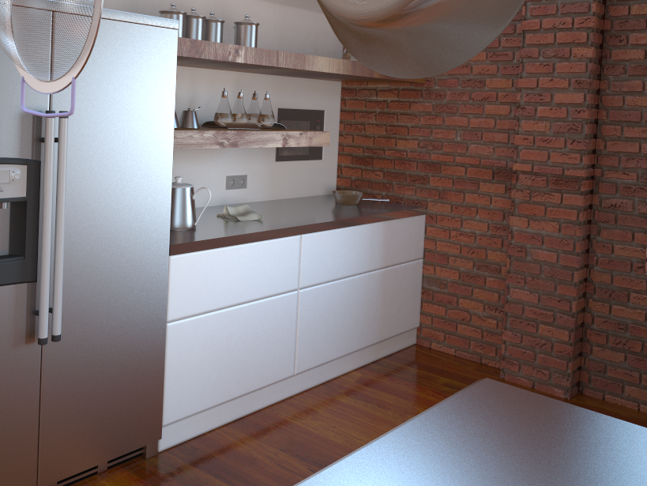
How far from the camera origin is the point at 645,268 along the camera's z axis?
3613mm

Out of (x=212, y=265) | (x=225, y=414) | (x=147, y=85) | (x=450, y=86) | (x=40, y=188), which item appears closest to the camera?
(x=40, y=188)

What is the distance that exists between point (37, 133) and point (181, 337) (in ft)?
3.53

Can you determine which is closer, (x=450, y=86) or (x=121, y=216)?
(x=121, y=216)

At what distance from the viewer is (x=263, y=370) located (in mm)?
3408

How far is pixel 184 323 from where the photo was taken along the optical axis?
2971mm

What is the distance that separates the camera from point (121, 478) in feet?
9.21

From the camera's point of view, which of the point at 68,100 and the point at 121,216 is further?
the point at 121,216

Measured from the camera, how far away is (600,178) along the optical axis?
3668 mm

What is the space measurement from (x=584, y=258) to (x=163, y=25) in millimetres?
2468

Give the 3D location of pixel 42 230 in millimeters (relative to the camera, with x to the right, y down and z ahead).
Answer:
(-943, -42, 2332)

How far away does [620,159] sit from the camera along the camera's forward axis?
359 centimetres

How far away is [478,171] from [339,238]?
994 millimetres

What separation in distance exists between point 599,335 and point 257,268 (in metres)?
1.87

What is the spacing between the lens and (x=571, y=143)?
3.59m

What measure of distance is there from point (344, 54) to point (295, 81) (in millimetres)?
414

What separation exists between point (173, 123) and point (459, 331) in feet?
7.70

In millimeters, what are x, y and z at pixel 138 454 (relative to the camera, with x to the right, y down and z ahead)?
(-754, 851, 2979)

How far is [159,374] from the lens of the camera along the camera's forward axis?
2901 millimetres

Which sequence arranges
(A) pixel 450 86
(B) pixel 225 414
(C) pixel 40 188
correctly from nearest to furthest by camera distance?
(C) pixel 40 188, (B) pixel 225 414, (A) pixel 450 86

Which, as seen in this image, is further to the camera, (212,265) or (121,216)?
(212,265)

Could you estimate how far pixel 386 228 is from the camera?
4042 millimetres

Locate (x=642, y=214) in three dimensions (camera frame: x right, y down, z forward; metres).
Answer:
(1.61, -0.15, 3.57)
